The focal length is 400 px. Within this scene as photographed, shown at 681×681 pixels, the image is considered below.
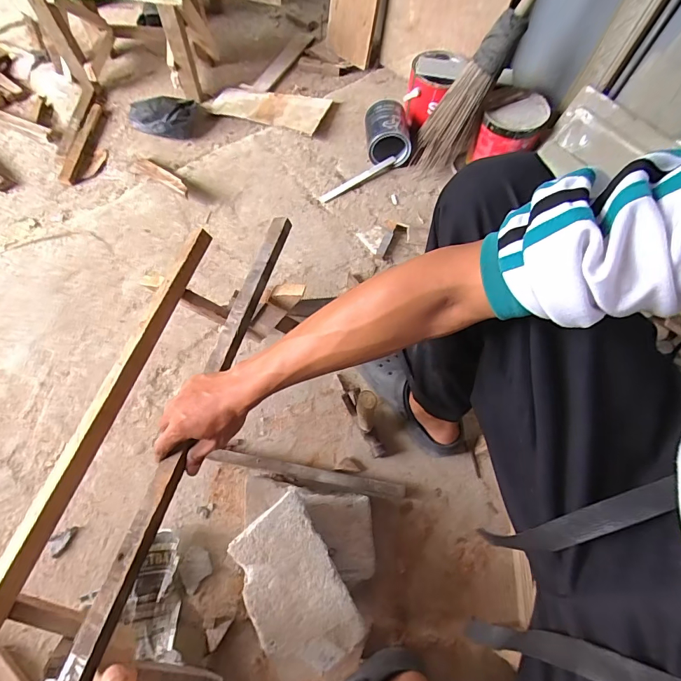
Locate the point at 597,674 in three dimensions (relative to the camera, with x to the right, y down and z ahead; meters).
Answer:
(0.199, 0.258, 0.310)

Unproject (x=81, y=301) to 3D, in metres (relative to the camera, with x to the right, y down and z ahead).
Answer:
(-0.546, -0.082, 0.846)

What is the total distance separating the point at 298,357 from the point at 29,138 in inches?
46.88

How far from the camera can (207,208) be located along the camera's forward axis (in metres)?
0.963

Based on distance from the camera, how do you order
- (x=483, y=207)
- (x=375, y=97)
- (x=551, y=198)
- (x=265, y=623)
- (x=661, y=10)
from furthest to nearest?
1. (x=375, y=97)
2. (x=661, y=10)
3. (x=265, y=623)
4. (x=483, y=207)
5. (x=551, y=198)

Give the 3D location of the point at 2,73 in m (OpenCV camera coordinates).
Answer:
(-1.015, -0.802, 1.203)

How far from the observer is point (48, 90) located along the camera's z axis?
3.845 ft

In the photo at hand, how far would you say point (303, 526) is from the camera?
0.565 meters

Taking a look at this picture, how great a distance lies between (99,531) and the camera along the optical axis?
67.3cm

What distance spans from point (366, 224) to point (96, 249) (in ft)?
2.059

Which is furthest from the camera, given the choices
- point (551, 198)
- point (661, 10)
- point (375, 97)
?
point (375, 97)

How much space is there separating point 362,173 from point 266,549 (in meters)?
0.879

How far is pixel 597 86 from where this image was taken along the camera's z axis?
911mm

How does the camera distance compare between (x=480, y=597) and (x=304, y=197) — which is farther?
(x=304, y=197)

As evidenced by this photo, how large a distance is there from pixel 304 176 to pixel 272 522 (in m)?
0.825

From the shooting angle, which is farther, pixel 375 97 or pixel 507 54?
pixel 375 97

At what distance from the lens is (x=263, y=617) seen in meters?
0.519

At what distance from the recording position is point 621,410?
0.384m

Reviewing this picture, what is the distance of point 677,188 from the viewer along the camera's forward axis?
0.781ft

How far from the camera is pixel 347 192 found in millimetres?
1019

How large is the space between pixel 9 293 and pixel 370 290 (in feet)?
2.857

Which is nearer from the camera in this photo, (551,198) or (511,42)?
(551,198)

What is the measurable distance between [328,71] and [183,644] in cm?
145.2
